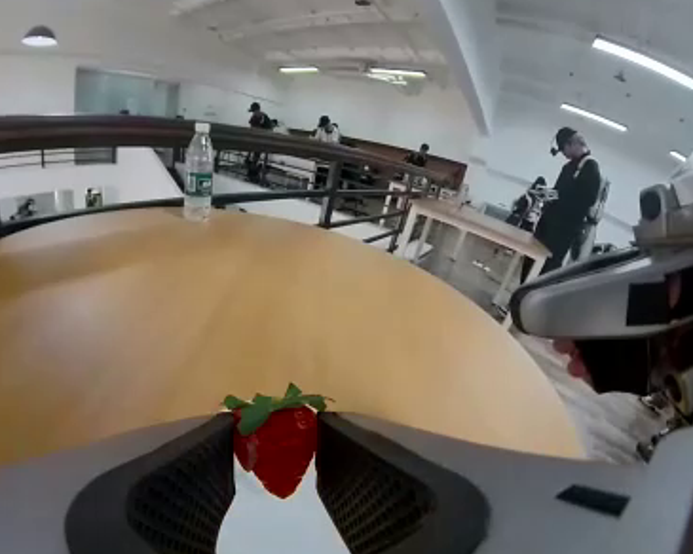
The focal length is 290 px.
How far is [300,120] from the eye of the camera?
5.927 metres

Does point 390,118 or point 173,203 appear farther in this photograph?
point 390,118

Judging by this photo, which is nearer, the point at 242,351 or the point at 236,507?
the point at 236,507

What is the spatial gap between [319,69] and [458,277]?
5.121 m

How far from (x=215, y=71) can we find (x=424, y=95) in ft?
15.046

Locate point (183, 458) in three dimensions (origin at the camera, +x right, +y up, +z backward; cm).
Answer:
(-3.7, -4.5, -5.5)

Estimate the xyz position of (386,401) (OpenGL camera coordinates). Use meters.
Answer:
(0.045, -0.128, -0.291)

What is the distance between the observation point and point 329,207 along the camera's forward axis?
1397 millimetres

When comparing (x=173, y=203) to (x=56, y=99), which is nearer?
(x=173, y=203)

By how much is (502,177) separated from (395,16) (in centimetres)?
368.3

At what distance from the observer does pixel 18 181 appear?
2529 millimetres

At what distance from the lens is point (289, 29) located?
435.0 cm

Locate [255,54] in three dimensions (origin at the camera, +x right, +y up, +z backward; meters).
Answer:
(-1.804, 5.135, -5.311)

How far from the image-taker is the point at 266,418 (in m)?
0.096

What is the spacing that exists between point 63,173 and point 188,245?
18.450 ft

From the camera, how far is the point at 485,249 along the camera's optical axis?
475.8 centimetres

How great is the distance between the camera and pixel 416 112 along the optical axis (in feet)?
18.941

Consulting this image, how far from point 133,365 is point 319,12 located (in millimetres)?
5847

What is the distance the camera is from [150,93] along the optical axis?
14.635 feet

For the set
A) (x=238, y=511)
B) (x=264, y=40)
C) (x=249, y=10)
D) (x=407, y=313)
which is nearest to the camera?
(x=238, y=511)

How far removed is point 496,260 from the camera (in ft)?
14.552

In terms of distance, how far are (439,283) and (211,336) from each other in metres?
0.504

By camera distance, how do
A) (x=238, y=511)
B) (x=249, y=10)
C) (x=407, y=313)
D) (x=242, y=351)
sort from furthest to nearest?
(x=249, y=10), (x=407, y=313), (x=242, y=351), (x=238, y=511)
